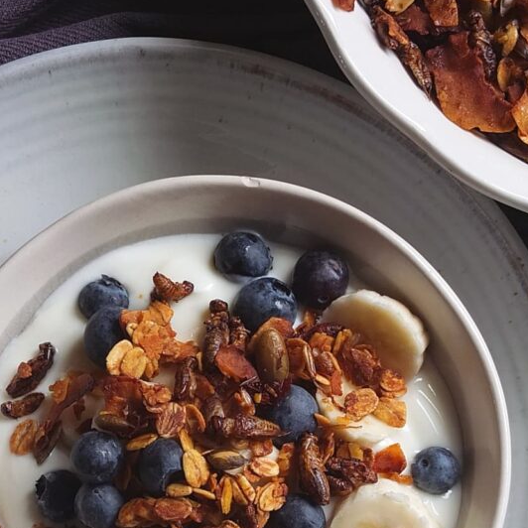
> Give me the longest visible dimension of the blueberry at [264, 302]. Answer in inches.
0.6in.
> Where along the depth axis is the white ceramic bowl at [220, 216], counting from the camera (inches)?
15.3in.
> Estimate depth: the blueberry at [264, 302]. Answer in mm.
371mm.
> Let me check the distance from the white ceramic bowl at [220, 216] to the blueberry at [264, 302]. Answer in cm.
3.2cm.
